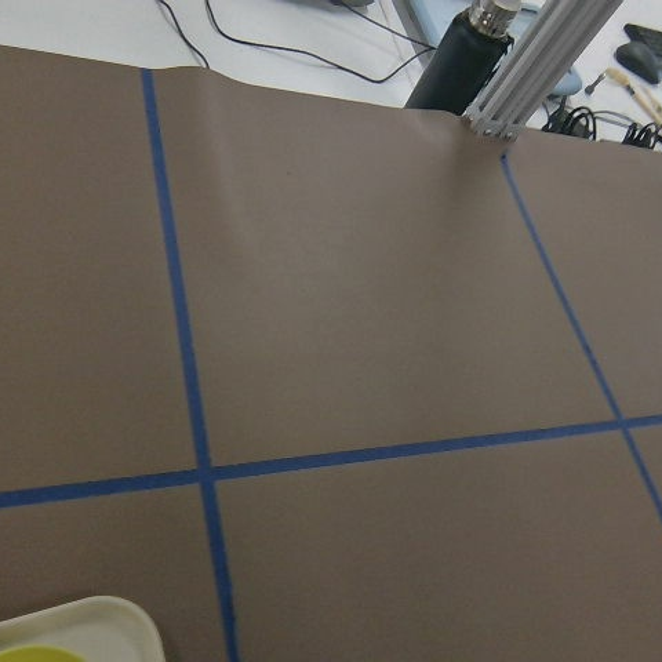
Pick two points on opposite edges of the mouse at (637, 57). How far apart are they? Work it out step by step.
True size ≈ 9.6 cm
Endpoints: (620, 47), (661, 72)
Size in pixels = √((661 - 620)² + (72 - 47)²) = 48 px
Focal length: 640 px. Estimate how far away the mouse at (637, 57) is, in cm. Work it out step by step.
Depth = focal length · true size / size in pixels = 640 · 9.6 / 48 = 128.0 cm
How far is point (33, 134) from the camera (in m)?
0.516
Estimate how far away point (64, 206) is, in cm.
49.6
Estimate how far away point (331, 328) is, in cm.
54.0
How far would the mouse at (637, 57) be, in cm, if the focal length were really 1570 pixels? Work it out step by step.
Depth = focal length · true size / size in pixels = 1570 · 9.6 / 48 = 314.0 cm
